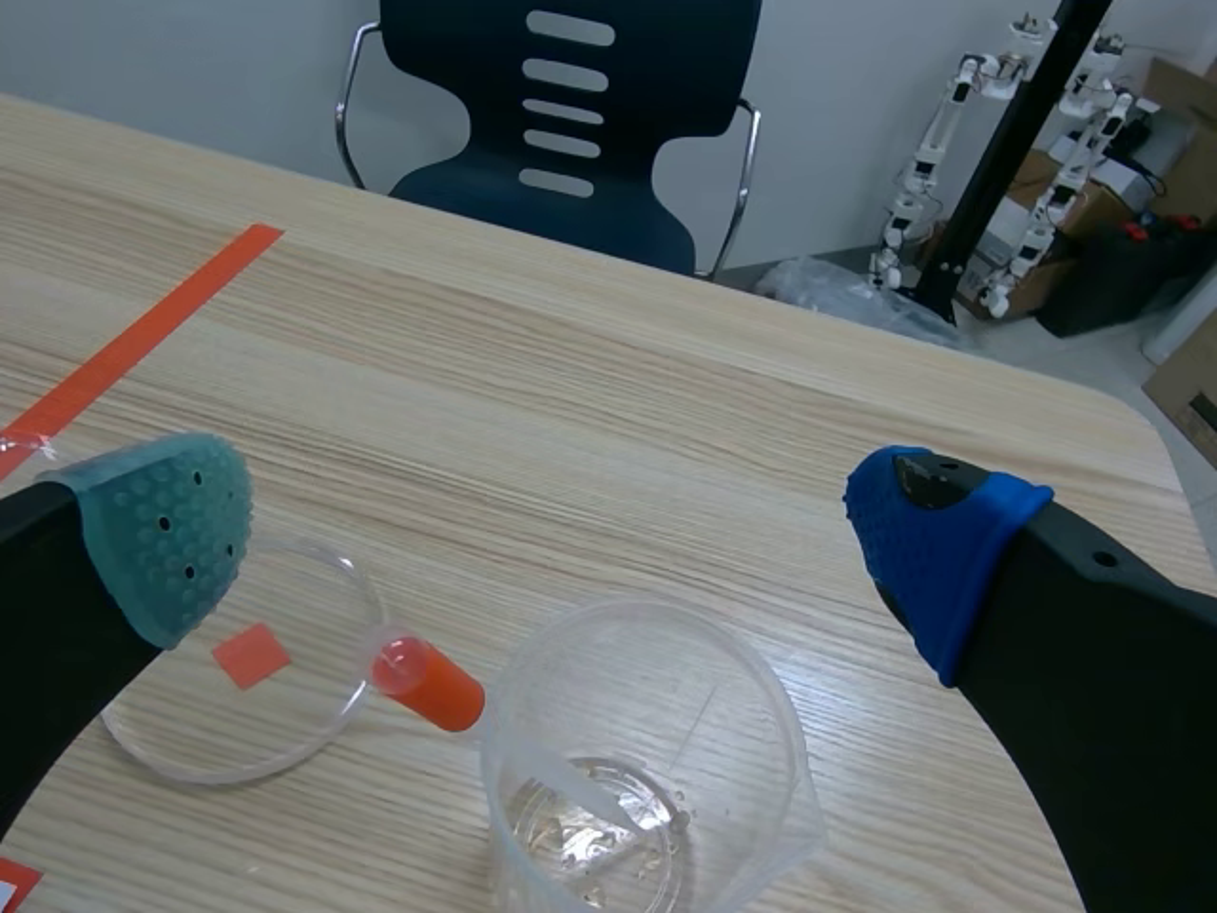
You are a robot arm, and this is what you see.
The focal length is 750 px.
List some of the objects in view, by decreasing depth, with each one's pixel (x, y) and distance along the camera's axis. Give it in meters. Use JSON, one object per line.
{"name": "cardboard box", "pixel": [1096, 206], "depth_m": 1.636}
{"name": "clear plastic bag", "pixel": [811, 282], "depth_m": 1.603}
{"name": "dark blue chair", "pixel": [571, 105], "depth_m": 0.961}
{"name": "clear petri dish", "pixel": [274, 672], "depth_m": 0.259}
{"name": "orange cylinder", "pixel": [411, 672], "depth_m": 0.130}

